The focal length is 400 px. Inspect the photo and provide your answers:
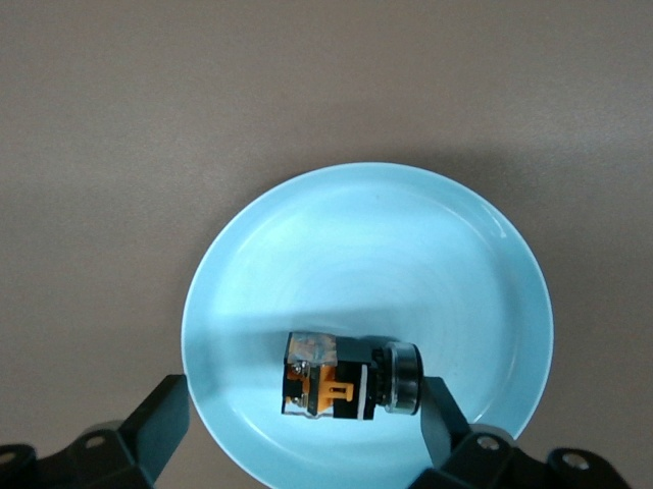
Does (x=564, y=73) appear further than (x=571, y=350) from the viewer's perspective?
No

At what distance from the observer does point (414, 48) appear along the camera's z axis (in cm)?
19.1

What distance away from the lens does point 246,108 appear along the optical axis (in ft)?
0.639

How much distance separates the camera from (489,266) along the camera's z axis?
20.2 centimetres

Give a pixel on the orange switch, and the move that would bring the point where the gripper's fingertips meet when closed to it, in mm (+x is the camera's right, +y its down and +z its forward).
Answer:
(341, 379), offset (16, -1, 20)

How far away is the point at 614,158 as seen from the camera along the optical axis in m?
0.202

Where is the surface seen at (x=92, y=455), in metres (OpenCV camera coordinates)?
(-0.059, 0.052, 0.098)

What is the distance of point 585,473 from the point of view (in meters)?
0.092

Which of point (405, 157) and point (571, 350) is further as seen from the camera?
point (571, 350)

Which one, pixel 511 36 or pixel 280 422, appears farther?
pixel 280 422

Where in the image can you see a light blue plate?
[367,245]

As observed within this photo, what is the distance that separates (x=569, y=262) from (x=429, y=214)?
8.5cm

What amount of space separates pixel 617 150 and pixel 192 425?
27.4 cm

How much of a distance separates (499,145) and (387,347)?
11.8cm

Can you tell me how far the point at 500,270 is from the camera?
0.201m

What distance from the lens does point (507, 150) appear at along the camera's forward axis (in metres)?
0.200

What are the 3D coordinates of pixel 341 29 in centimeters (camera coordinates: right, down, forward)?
(0.6, -10.6, 18.9)

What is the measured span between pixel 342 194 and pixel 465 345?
10.5cm

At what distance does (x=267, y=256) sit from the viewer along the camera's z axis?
0.200 meters
